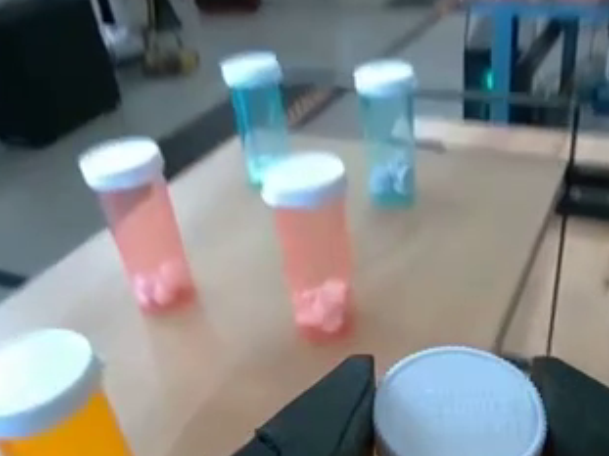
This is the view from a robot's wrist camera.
1. camera distance: point (55, 228) less than point (312, 85)?
yes
2. How far away from the viewer does point (145, 429) sit?
Along the camera's viewing axis, point (145, 429) is 20.2cm out.
3. Checking: how far is point (145, 429) from point (181, 2)?
Between point (145, 429) and point (181, 2), the distance is 545.1cm.
4. From this vantage point, how far off is point (251, 200)?
From the lens, point (251, 200) is about 32.4cm away.
5. Looking at this photo, is point (519, 427) or point (181, 2) farther from where the picture was taken?
Between point (519, 427) and point (181, 2), the more distant from the lens is point (181, 2).
6. Looking at this photo, what's the depth of point (570, 404)?
The picture puts point (570, 404) at a depth of 8.1cm.
7. Estimate how far point (519, 427) lies from point (312, 85) in the physical scene.
The straight-line distance between point (312, 85) and point (519, 427) is 339.1cm.
